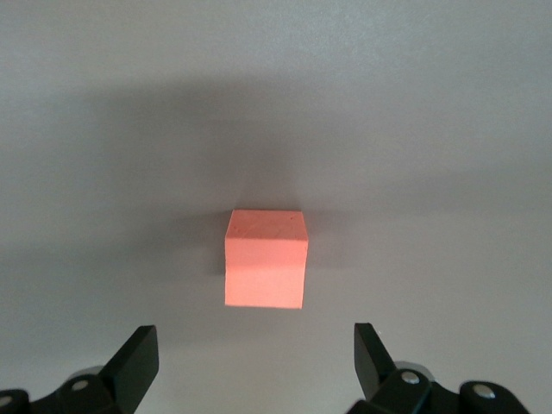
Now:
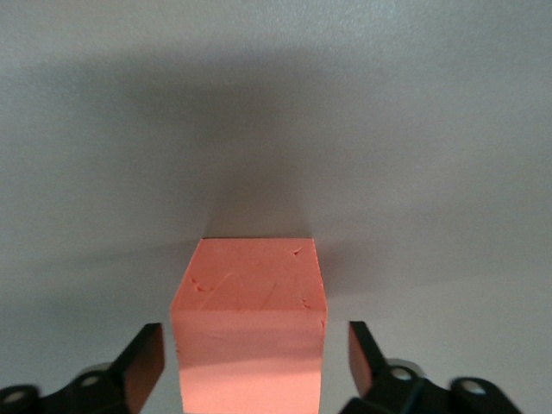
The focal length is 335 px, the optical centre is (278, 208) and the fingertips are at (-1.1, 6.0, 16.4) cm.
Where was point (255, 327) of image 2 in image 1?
[270, 248]
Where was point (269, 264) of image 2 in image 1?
[276, 221]
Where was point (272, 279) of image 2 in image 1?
[278, 227]
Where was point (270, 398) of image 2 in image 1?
[275, 293]
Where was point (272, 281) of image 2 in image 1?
[278, 228]
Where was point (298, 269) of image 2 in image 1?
[293, 224]
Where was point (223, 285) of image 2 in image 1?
[252, 229]
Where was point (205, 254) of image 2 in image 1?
[238, 216]
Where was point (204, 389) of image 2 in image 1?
[239, 287]
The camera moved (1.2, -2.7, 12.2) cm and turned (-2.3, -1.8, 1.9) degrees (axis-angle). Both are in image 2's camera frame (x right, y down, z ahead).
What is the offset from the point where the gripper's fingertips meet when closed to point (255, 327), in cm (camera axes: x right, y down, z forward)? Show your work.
Match in image 1: (270, 248)
Lens distortion: small
With the camera's turn undone = (270, 248) rotated by (2.3, 1.8, -1.9) degrees = (282, 234)
Disparity in y = 234 - 327 = -93 px
Pixels from centre = 234 - 208 = 26 px
Depth = (focal length · move down - pixels from centre · move ahead) / disparity = (335 · (-2.7) - 26 · 12.2) / (-93) = (-904.5 - 317.2) / (-93) = -1221.7 / (-93) = 13.1 cm
Right of the camera = (x - centre x) · depth / focal length = (255 - 278) · 13.1 / 335 = -0.9 cm
Down from the camera = (y - centre y) · depth / focal length = (327 - 208) · 13.1 / 335 = 4.7 cm
From the fingertips = (right, down, depth) - fingertips = (-0.9, 4.7, 13.1) - (-1.1, 6.0, 16.4) = (0.2, -1.3, -3.3) cm
Between the fingers? maybe
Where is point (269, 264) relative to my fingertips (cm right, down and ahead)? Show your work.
Match in image 1: (276, 221)
Lens distortion: small
With the camera's turn undone = (276, 221) rotated by (2.3, 1.8, -1.9) degrees = (287, 207)
Disparity in y = 207 - 264 = -57 px
Pixels from centre = 207 - 208 = -1 px
Depth = (focal length · move down - pixels from centre · move ahead) / disparity = (335 · (-2.7) - (-1) · 12.2) / (-57) = (-904.5 - (-12.2)) / (-57) = -892.3 / (-57) = 15.7 cm
Right of the camera = (x - centre x) · depth / focal length = (269 - 278) · 15.7 / 335 = -0.4 cm
Down from the camera = (y - centre y) · depth / focal length = (264 - 208) · 15.7 / 335 = 2.6 cm
From the fingertips = (right, down, depth) - fingertips = (-0.4, 2.6, 15.7) - (-1.1, 6.0, 16.4) = (0.7, -3.4, -0.7) cm
Between the fingers? no
